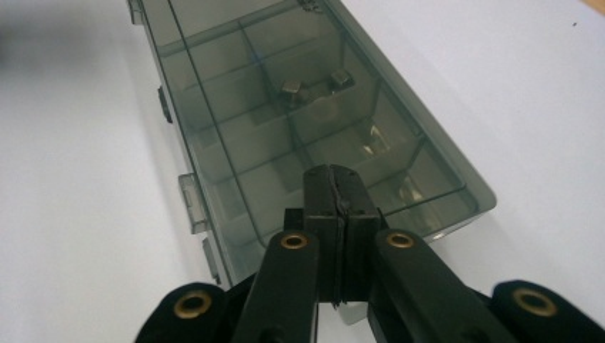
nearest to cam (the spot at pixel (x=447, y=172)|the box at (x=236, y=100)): The spot at pixel (x=447, y=172).
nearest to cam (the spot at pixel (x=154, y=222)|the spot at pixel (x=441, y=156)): The spot at pixel (x=441, y=156).
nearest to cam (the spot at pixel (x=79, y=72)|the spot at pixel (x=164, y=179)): The spot at pixel (x=164, y=179).
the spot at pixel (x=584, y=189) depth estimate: 19.6cm.
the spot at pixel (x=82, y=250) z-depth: 20.6cm.
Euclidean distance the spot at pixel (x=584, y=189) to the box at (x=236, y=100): 23.9cm.
